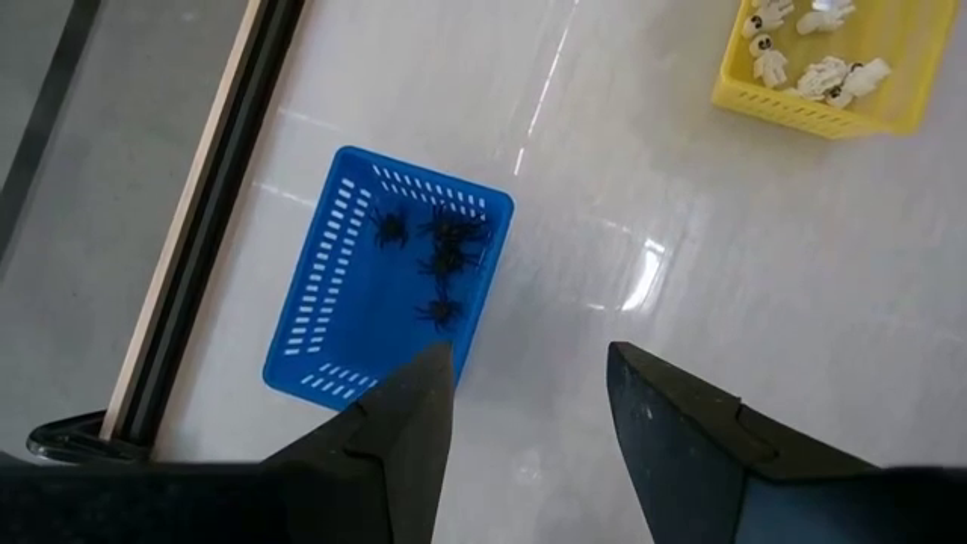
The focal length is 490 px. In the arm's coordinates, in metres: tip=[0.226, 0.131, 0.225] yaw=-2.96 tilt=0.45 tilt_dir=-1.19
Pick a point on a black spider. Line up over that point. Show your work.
Black spider: at (455, 228)
Going straight down, the gripper lands at: (536, 335)
Offset right in the picture ≈ -0.055 m
Offset up in the picture ≈ 0.072 m
Picture right, in the arm's axes = (cos(yaw), sin(yaw)) = (cos(-2.96), sin(-2.96)) = (-0.984, -0.181)
Picture up, in the arm's axes = (-sin(yaw), cos(yaw)) = (0.181, -0.984)
Move = offset right × picture right + offset up × picture up = -0.055 × (-0.984, -0.181) + 0.072 × (0.181, -0.984) = (0.067, -0.061) m
Target = tip + move = (0.226, 0.131) + (0.067, -0.061) = (0.293, 0.070) m
Length of the move = √(0.067² + (-0.061)²) = 0.091 m
Already lined up (within 0.02 m)? 0.091 ≥ 0.02, so no
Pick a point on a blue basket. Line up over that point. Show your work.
Blue basket: at (351, 331)
Going straight down, the gripper lands at: (536, 335)
Offset right in the picture ≈ -0.130 m
Offset up in the picture ≈ 0.002 m
Picture right, in the arm's axes = (cos(yaw), sin(yaw)) = (cos(-2.96), sin(-2.96)) = (-0.984, -0.181)
Picture up, in the arm's axes = (-sin(yaw), cos(yaw)) = (0.181, -0.984)
Move = offset right × picture right + offset up × picture up = -0.130 × (-0.984, -0.181) + 0.002 × (0.181, -0.984) = (0.128, 0.022) m
Target = tip + move = (0.226, 0.131) + (0.128, 0.022) = (0.354, 0.153) m
Length of the move = √(0.128² + 0.022²) = 0.130 m
Already lined up (within 0.02 m)? 0.130 ≥ 0.02, so no
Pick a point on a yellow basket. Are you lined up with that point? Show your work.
Yellow basket: at (895, 30)
Going straight down, the gripper lands at: (536, 335)
Offset right in the picture ≈ 0.230 m
Offset up in the picture ≈ 0.194 m
Picture right, in the arm's axes = (cos(yaw), sin(yaw)) = (cos(-2.96), sin(-2.96)) = (-0.984, -0.181)
Picture up, in the arm's axes = (-sin(yaw), cos(yaw)) = (0.181, -0.984)
Move = offset right × picture right + offset up × picture up = 0.230 × (-0.984, -0.181) + 0.194 × (0.181, -0.984) = (-0.191, -0.233) m
Target = tip + move = (0.226, 0.131) + (-0.191, -0.233) = (0.035, -0.102) m
Length of the move = √((-0.191)² + (-0.233)²) = 0.301 m
Lined up (within 0.02 m)? 0.301 ≥ 0.02, so no
